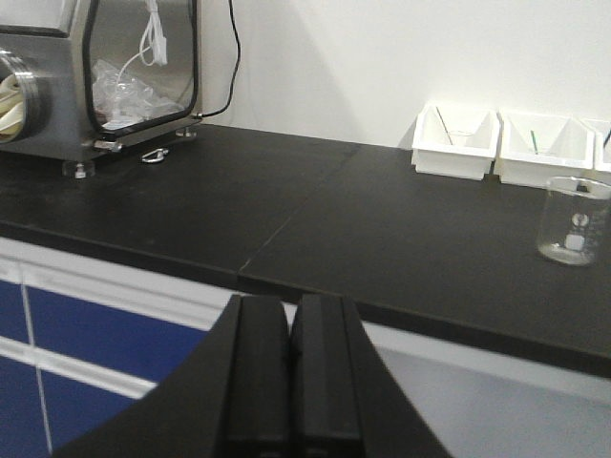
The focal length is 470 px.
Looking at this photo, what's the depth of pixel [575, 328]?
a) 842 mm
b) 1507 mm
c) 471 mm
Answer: c)
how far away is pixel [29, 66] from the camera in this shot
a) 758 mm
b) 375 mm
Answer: a)
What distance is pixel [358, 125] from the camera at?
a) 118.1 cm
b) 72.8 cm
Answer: a)
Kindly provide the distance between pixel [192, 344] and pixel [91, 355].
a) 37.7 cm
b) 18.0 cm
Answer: b)
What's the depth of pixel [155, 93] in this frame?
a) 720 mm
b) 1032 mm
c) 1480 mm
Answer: b)
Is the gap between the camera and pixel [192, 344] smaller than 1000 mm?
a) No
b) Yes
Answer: b)
